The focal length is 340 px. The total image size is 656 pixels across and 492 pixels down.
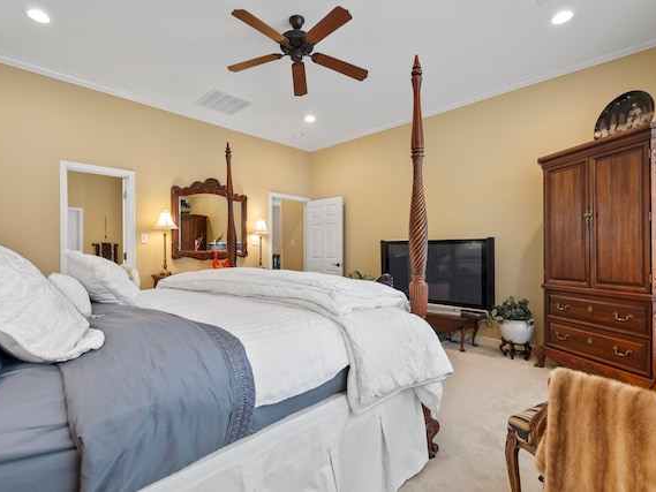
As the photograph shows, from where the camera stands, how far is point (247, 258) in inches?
210

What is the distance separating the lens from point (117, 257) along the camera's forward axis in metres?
4.30

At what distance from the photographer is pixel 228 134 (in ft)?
16.4

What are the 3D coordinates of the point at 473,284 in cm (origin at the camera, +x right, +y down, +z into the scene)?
(167, 44, 400)

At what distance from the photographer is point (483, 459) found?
6.23 ft

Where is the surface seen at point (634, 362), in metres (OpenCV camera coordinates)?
(2.27, 0.86, 2.62)

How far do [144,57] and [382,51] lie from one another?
90.2 inches

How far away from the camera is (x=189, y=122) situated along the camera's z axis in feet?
15.0

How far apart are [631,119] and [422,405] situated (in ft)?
9.95

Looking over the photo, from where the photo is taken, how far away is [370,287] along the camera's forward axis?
1777 mm

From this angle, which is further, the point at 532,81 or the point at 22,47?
the point at 532,81

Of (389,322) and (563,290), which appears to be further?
(563,290)

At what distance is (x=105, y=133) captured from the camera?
12.5ft

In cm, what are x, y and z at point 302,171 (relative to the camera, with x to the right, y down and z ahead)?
(-46, -134, 611)

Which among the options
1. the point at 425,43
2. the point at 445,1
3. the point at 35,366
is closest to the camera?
the point at 35,366

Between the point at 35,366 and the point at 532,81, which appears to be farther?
the point at 532,81

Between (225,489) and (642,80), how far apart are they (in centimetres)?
450

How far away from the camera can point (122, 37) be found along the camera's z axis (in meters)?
2.96

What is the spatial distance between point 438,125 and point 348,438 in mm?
4201

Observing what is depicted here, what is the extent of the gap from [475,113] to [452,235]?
1525 mm

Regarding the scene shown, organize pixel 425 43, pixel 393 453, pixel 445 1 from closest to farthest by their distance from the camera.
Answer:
pixel 393 453, pixel 445 1, pixel 425 43

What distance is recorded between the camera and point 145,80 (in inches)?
146

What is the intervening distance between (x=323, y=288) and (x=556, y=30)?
3.18 metres
